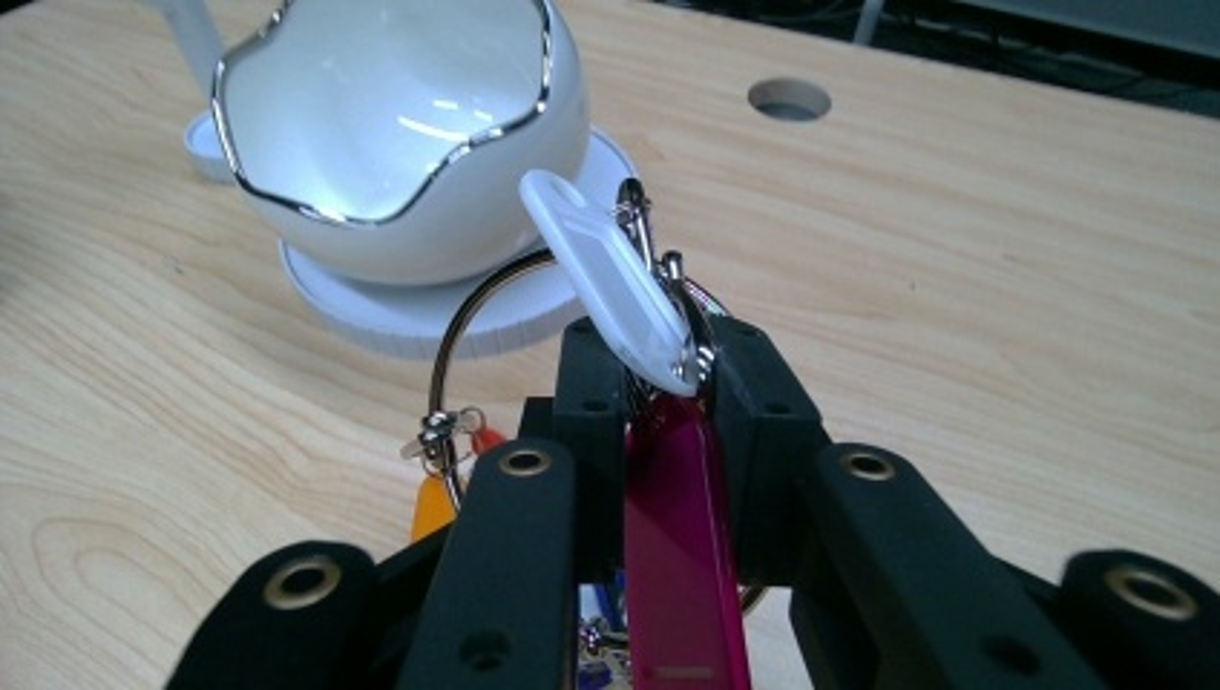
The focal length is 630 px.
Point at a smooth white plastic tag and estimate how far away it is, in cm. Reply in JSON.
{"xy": [637, 320], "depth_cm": 9.6}
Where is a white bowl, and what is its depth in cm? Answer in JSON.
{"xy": [395, 104], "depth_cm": 28.0}
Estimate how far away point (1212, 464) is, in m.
0.222
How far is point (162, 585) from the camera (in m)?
0.200
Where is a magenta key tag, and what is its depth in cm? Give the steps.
Position in the image: (683, 610)
Edges: (626, 551), (726, 538)
Span in pixels = sqrt((726 - 626)^2 + (551 - 538)^2) = 101 px
Physical span: about 1.3 cm
Distance = focal length * physical span / span in pixels = 630 * 1.3 / 101 = 8.1 cm
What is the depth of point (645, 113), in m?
0.364
